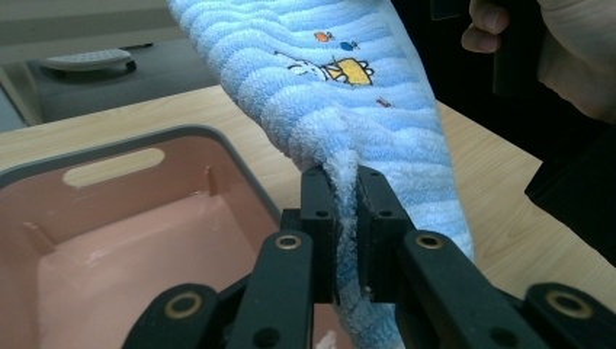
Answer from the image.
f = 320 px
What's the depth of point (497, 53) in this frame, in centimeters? 19.9
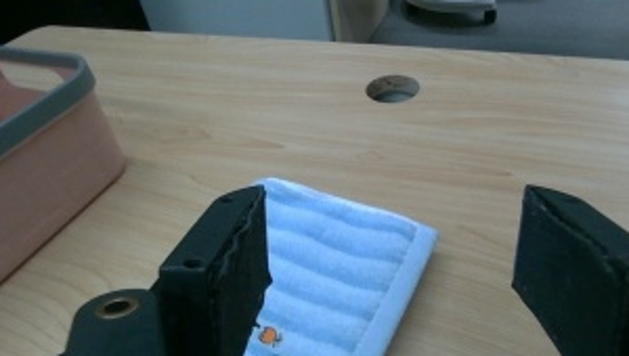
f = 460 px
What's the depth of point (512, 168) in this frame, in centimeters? 31.1
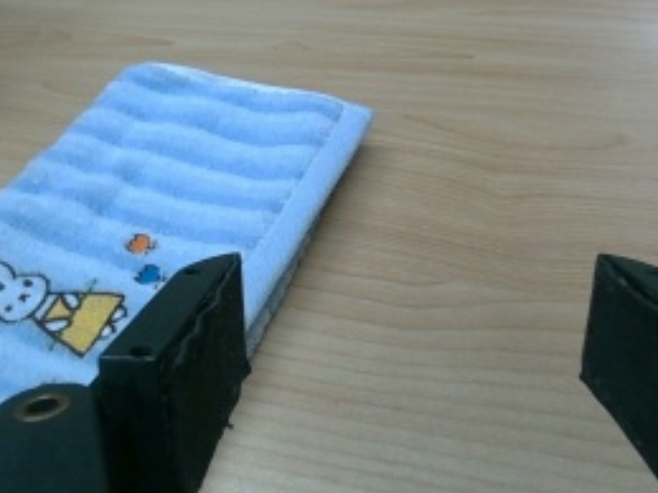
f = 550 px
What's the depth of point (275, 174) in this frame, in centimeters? 21.6
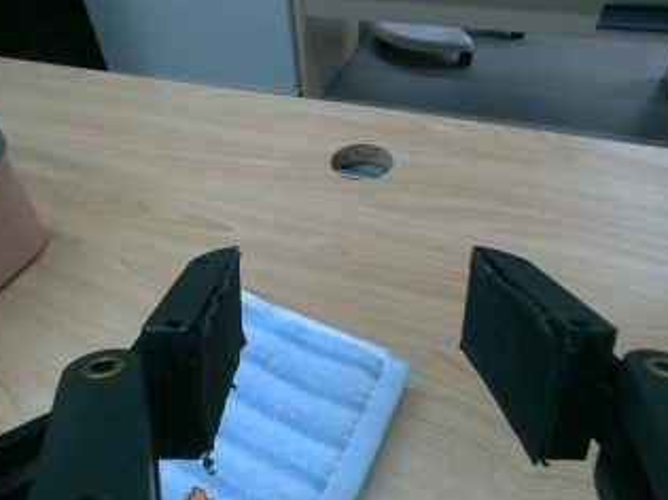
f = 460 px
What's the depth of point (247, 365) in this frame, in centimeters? 22.1
